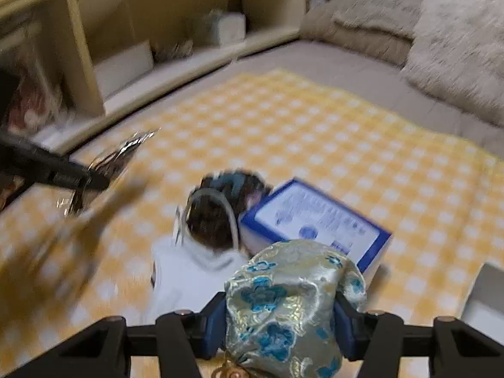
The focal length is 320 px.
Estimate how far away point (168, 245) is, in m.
0.314
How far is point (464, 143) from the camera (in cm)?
47.2
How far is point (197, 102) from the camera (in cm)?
54.6
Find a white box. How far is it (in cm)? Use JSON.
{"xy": [297, 211], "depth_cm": 29.2}
